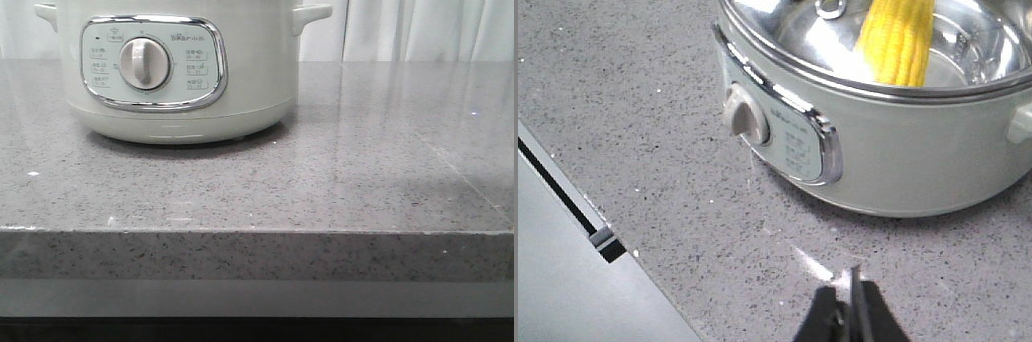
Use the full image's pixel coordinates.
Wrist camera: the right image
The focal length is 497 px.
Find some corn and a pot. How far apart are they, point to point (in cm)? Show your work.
Corn: at (900, 21), depth ≈ 32.9 cm
Pot: at (923, 138), depth ≈ 25.7 cm
Difference in the image plane ≈ 8.4 cm
Depth difference = 32.9 − 25.7 = 7.2 cm
Straight-line distance = √(difference in the image plane² + depth difference²) = √(8.4² + 7.2²) = 11.1 cm
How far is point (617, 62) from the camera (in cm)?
43.7
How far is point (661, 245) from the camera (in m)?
0.344
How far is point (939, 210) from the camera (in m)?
0.317
